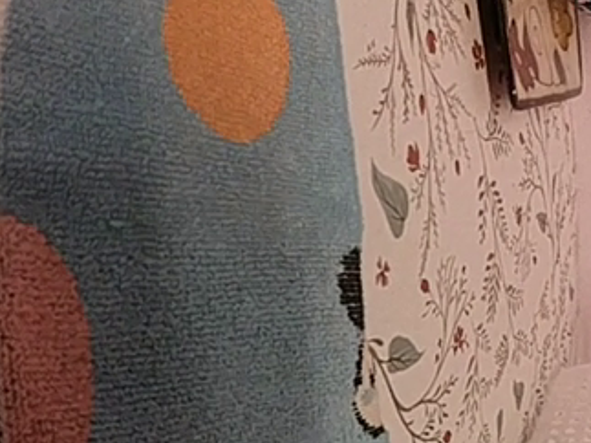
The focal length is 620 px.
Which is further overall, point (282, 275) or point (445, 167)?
point (445, 167)

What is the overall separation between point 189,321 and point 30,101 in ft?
0.188

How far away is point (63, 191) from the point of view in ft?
0.352

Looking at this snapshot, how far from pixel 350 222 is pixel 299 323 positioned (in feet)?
0.115

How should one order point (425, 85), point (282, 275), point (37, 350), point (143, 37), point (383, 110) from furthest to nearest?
point (425, 85), point (383, 110), point (282, 275), point (143, 37), point (37, 350)

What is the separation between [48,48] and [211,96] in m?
0.042

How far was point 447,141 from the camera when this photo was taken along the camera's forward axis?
26.8 centimetres

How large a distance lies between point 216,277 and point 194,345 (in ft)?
0.053

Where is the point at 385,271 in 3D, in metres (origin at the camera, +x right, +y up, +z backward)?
(0.032, -0.018, -0.223)

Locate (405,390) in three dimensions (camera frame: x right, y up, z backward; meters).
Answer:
(0.044, -0.067, -0.240)

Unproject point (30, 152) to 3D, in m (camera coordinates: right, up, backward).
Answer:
(-0.046, 0.013, -0.102)

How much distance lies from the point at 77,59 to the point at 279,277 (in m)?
0.071

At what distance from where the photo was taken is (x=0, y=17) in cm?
9.6

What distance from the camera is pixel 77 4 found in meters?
0.111

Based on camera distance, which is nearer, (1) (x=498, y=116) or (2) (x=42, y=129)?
(2) (x=42, y=129)

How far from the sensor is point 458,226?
0.280m

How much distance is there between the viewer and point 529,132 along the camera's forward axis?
15.00 inches

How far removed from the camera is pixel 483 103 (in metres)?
0.309

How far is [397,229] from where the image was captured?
0.230 m

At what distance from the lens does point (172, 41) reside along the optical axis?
0.426ft

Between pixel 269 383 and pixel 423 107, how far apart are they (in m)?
0.145

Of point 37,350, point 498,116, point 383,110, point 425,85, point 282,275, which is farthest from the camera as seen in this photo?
point 498,116

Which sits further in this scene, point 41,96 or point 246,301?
point 246,301
